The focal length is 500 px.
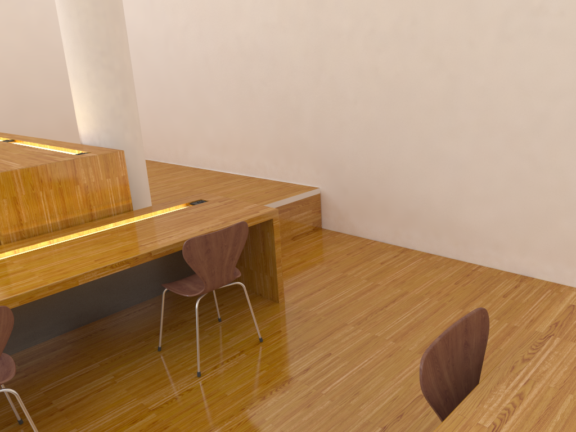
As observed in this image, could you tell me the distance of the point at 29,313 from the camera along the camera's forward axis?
2754 mm

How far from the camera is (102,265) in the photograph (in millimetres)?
2251

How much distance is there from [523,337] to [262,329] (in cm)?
161

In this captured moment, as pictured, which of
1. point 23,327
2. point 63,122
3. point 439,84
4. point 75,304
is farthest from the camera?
point 63,122

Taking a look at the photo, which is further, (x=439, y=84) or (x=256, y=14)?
(x=256, y=14)

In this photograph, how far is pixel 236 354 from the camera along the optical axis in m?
2.59

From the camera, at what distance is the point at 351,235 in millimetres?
4263

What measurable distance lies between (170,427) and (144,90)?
4.81 meters

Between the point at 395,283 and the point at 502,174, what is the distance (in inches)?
39.0

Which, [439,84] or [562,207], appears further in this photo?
[439,84]

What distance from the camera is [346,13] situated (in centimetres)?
378

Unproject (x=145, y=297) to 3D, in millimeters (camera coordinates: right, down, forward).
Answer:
(-930, 532, 3268)

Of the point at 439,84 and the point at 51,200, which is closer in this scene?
the point at 51,200

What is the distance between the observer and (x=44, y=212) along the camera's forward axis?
2.78 m

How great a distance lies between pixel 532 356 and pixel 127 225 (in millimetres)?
2182

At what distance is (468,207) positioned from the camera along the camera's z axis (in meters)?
3.46

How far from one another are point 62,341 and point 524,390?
8.08 ft

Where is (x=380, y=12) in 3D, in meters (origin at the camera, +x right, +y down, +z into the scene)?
(0.66, -1.45, 3.57)

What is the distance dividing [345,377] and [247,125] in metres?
3.10

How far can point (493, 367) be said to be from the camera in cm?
235

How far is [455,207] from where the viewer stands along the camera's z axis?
3.53 m

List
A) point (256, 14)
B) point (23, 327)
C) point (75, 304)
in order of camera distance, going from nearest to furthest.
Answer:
point (23, 327) → point (75, 304) → point (256, 14)

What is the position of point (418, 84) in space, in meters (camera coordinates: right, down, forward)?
(0.91, -0.93, 3.50)
